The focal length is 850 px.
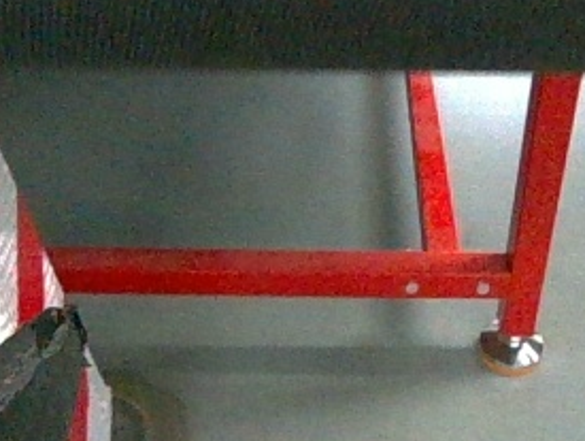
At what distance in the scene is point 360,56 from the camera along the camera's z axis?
0.137 m

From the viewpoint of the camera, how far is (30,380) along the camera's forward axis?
0.289ft

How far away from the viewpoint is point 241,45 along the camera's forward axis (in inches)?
5.27

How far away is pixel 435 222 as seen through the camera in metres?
1.073

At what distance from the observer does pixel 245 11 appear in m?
0.128

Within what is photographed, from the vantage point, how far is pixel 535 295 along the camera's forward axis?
3.257 ft

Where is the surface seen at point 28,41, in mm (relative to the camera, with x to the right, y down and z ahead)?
(-41, -28, 135)

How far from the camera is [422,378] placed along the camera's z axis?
1.065m

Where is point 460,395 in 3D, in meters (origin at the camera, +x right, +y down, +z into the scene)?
(0.203, 0.208, 1.039)

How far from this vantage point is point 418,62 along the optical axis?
13.9 cm

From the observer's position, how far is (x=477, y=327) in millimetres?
1132

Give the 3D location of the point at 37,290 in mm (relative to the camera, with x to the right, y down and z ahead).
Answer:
(-216, 58, 748)
